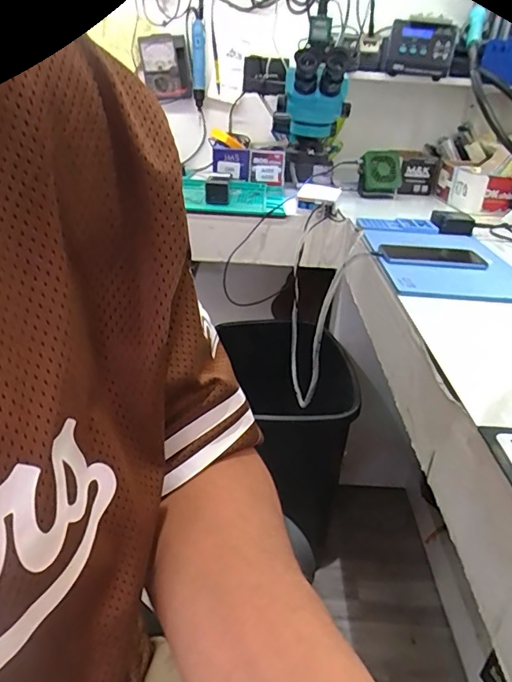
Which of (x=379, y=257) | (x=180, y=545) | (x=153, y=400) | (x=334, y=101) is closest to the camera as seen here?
(x=153, y=400)

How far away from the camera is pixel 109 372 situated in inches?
8.66

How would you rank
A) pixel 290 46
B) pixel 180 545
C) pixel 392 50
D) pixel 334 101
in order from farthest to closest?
pixel 290 46 → pixel 392 50 → pixel 334 101 → pixel 180 545

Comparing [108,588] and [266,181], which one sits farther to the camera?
[266,181]

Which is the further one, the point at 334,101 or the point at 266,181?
the point at 266,181

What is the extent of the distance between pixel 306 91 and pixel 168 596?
2.644 feet

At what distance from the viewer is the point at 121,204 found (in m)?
0.200

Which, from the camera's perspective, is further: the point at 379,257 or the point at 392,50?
the point at 392,50

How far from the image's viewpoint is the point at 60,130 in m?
0.176

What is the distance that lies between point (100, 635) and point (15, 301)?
15.8 centimetres

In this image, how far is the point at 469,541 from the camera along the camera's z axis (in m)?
0.403

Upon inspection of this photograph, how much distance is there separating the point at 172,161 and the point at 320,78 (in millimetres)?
709

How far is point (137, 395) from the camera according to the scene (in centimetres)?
22.1

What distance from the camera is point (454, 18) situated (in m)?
0.827

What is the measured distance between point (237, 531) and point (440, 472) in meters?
0.309

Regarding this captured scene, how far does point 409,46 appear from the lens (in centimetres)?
89.2

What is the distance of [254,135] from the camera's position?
1.145 meters

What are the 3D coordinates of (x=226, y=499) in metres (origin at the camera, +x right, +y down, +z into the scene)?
(-0.016, 0.085, 0.254)

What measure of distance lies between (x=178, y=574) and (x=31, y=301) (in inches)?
6.00

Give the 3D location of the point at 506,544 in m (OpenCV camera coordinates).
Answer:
(0.185, 0.150, 0.350)

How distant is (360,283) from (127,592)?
0.693m

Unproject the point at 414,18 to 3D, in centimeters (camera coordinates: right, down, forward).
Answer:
(29.5, -59.9, 87.9)

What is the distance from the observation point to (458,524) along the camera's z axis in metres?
0.424
